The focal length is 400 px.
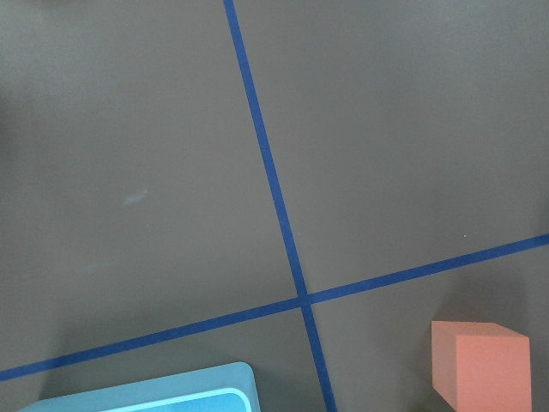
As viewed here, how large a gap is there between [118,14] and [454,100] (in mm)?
365

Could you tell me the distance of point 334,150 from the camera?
40.6cm

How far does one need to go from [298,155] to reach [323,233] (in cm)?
8.3

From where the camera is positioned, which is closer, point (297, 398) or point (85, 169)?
point (297, 398)

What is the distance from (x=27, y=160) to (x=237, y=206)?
22.8 centimetres

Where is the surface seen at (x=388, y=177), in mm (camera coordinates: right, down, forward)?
(115, -31, 402)

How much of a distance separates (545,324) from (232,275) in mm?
309

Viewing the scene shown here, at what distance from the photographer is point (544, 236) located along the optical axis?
1.282 feet

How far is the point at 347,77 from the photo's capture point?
16.20 inches

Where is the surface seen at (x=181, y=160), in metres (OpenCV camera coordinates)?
(-0.096, -0.048, 0.412)

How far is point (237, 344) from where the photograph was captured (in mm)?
396

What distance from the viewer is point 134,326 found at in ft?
1.316

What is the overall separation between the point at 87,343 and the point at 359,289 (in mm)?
279

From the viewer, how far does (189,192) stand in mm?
409

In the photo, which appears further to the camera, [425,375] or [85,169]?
[85,169]

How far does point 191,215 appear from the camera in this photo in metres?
0.408

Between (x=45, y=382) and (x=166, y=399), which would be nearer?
(x=166, y=399)

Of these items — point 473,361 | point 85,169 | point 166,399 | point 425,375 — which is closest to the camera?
point 166,399

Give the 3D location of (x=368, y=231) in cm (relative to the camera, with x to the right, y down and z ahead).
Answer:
(9.4, 2.4, 39.9)

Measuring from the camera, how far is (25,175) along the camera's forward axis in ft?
1.371

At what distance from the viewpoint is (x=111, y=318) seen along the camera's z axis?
1.322ft

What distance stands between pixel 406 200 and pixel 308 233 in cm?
10.4

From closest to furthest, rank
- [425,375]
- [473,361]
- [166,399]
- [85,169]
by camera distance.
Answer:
[166,399] → [473,361] → [425,375] → [85,169]
